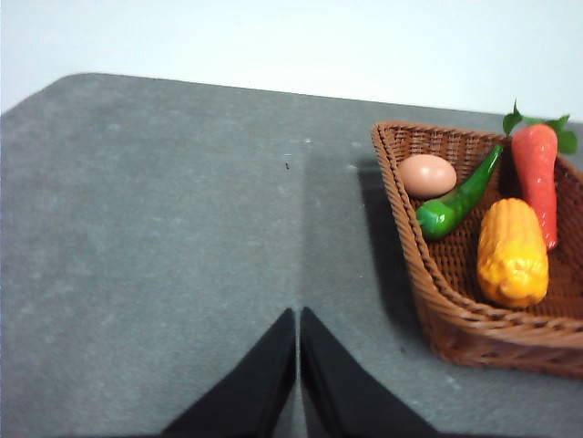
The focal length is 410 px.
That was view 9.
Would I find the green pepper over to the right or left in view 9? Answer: right
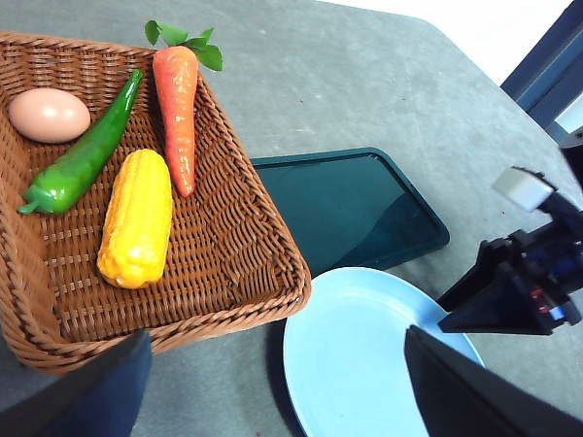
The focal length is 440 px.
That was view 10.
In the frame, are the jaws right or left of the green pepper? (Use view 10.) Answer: right
